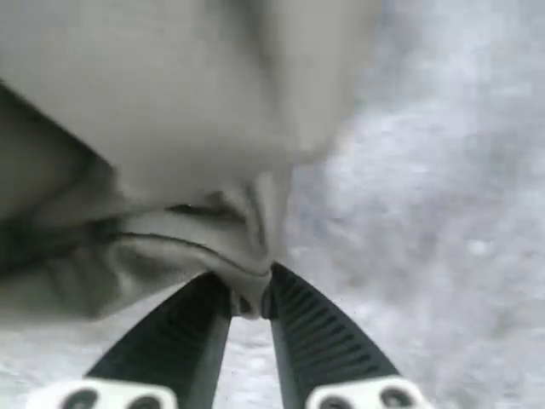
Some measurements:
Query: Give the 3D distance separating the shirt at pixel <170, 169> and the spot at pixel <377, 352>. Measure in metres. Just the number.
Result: 0.076
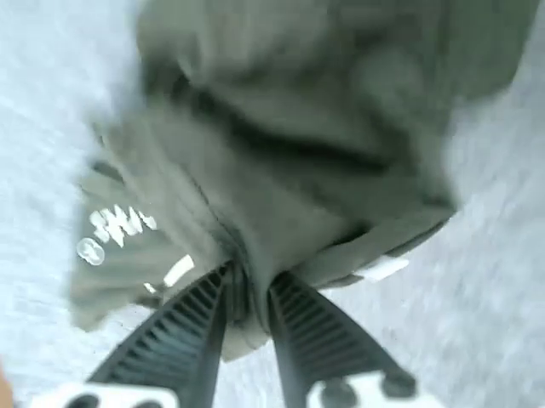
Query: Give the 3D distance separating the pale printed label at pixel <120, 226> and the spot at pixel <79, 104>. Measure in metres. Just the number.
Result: 0.082
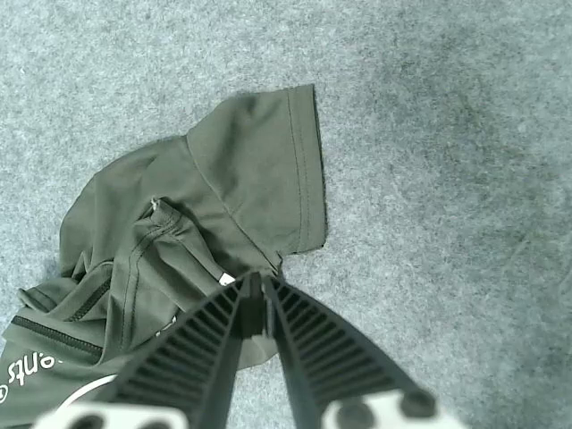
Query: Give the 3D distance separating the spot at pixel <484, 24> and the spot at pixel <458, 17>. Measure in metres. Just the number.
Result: 0.017
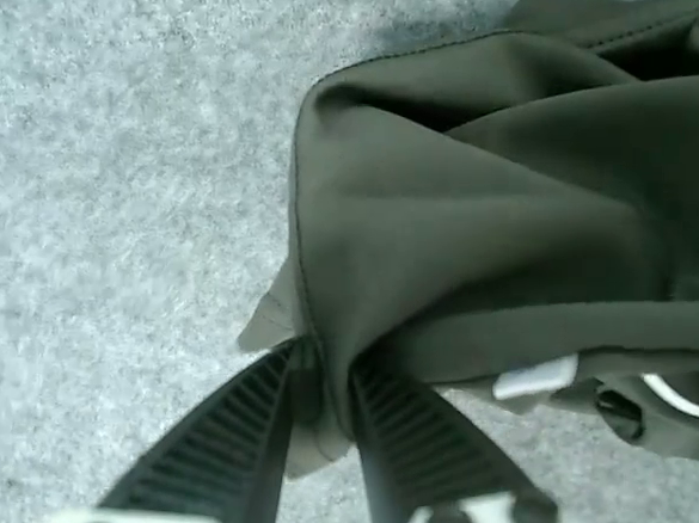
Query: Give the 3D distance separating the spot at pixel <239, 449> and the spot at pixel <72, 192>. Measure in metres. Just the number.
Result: 0.147
